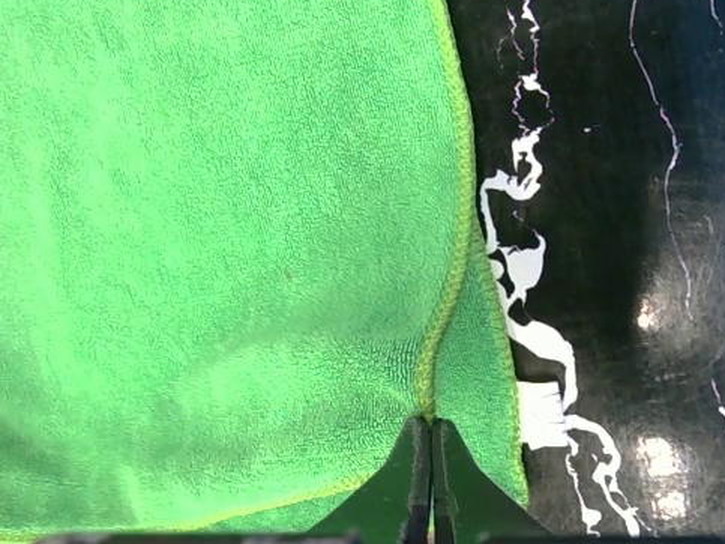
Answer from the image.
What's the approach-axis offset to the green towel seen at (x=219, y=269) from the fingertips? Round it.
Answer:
4 inches.
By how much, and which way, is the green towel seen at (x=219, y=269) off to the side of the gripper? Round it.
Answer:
Left: 3 inches.
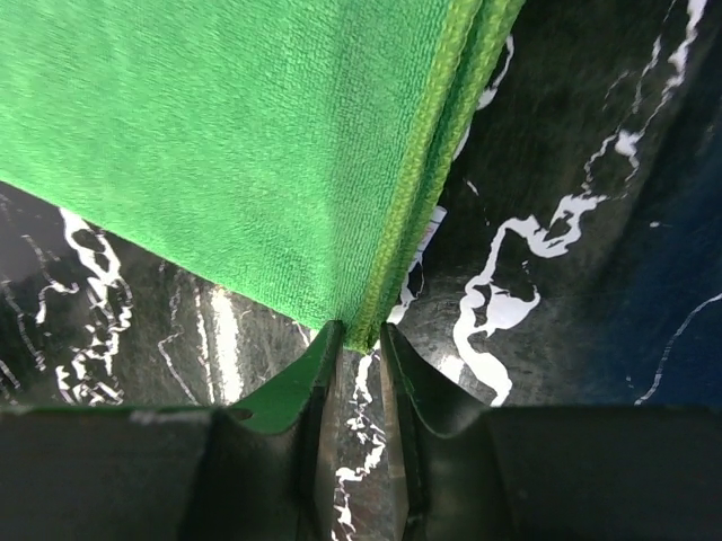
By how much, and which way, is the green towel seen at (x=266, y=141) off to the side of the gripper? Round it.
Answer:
Left: 1 inch.
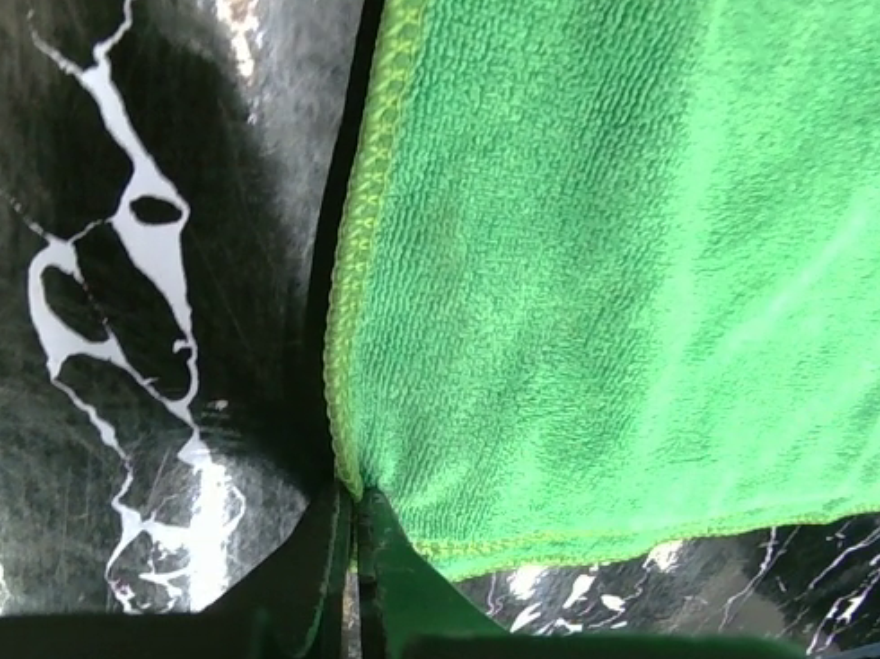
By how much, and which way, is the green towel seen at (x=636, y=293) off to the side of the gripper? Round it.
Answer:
Right: 2 inches.
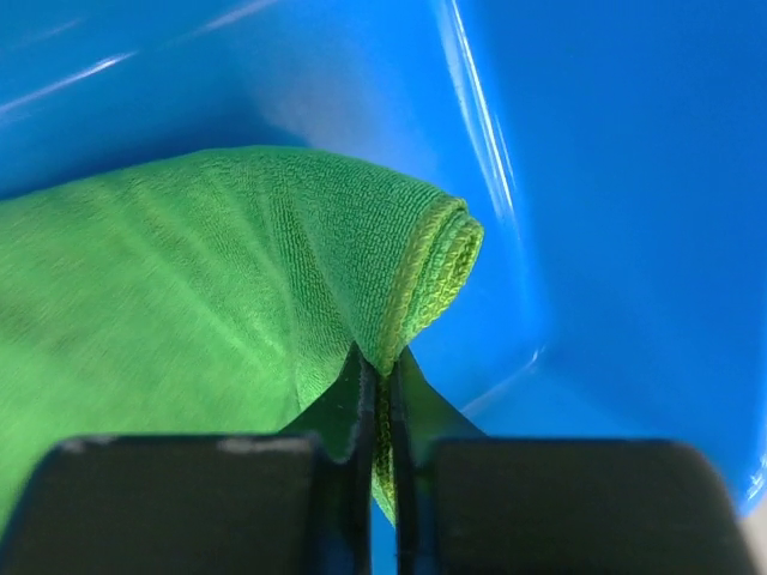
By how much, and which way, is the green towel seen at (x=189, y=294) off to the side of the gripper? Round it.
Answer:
Left: 3 inches.
